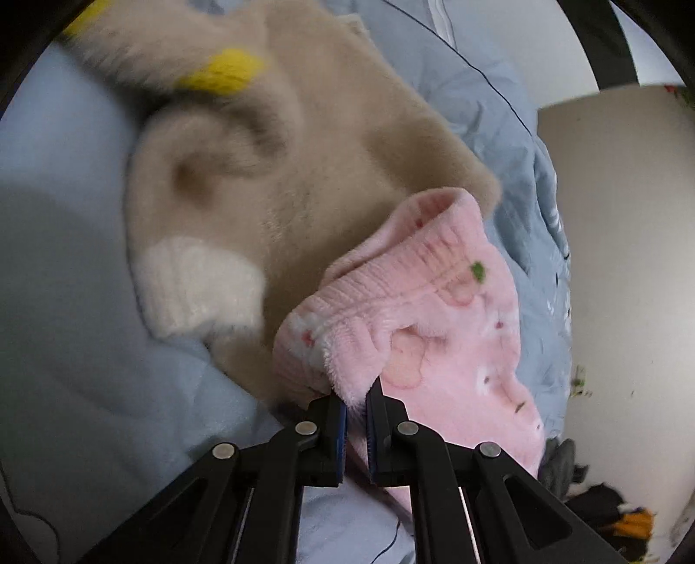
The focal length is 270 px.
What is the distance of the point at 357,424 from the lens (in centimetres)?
9.5

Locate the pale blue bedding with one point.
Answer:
(78, 303)

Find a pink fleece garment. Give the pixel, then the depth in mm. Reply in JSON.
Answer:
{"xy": [434, 313], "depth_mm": 138}

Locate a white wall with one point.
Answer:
[629,260]

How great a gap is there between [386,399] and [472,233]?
0.352ft

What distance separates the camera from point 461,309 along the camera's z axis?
14.8cm

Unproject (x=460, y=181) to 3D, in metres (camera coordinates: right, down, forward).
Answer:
(0.084, -0.095, 0.178)

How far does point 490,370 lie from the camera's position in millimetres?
182

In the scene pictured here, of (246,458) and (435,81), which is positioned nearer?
(246,458)

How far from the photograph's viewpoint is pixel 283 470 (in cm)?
5.8

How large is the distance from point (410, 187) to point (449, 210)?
7.7 centimetres

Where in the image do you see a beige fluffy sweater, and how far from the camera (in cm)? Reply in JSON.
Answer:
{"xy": [313, 165], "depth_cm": 17.3}

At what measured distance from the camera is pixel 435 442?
68 mm

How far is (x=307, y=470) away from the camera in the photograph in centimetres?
6.4

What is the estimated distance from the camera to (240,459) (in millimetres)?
65

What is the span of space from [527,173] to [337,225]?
31.6 centimetres

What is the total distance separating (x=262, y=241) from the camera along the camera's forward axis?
0.490 feet

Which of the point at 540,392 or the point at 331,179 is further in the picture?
the point at 540,392

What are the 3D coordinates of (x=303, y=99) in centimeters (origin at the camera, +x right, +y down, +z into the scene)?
(-3.5, -15.3, 15.4)

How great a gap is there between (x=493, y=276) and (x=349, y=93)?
182mm

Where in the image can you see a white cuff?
[195, 290]

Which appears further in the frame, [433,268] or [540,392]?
[540,392]
